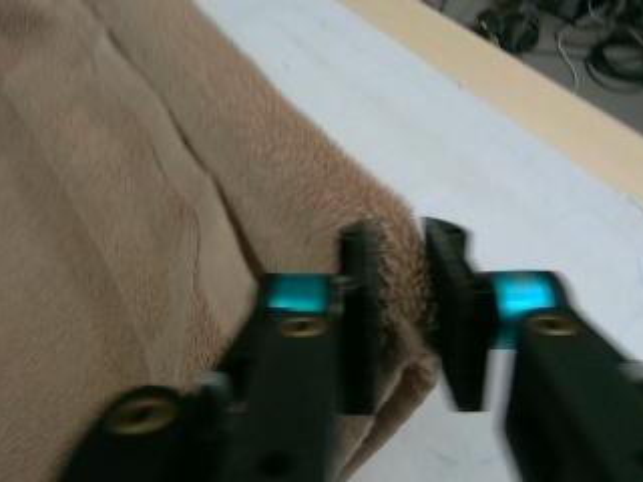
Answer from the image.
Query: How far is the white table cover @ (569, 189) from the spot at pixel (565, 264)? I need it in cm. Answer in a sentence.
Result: The distance is about 5.7 cm.
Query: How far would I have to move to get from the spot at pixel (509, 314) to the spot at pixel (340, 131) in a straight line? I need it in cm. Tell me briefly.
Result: Best guess: 27.3 cm.
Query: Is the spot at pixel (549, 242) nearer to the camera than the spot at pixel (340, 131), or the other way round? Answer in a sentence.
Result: That's the spot at pixel (549, 242).
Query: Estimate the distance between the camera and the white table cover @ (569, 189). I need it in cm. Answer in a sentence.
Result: That's 27.4 cm.
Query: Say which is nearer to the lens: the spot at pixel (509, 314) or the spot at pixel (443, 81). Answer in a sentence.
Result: The spot at pixel (509, 314) is the nearer one.
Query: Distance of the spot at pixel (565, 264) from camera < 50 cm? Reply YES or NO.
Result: YES.
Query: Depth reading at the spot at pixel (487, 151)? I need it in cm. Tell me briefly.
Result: 29.9 cm or so.
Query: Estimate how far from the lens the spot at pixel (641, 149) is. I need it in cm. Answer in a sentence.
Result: It's 29.4 cm away.
